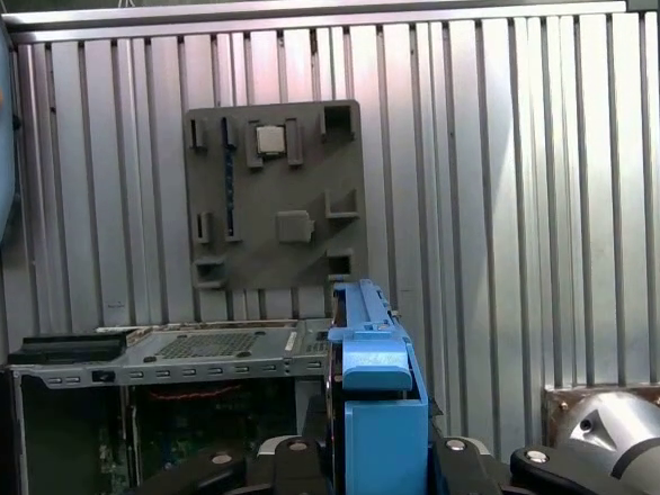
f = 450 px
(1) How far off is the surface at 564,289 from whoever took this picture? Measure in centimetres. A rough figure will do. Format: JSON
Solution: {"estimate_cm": 54}
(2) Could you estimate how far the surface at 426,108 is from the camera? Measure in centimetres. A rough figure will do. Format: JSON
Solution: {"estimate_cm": 54}
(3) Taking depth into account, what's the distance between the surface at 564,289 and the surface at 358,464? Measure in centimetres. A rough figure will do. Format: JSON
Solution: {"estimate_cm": 51}
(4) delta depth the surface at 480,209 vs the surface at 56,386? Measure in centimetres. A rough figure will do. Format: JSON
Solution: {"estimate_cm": 17}
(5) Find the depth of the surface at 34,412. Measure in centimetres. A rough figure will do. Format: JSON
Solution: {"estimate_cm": 41}
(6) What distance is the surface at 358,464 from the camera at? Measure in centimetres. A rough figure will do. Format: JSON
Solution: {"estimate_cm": 11}
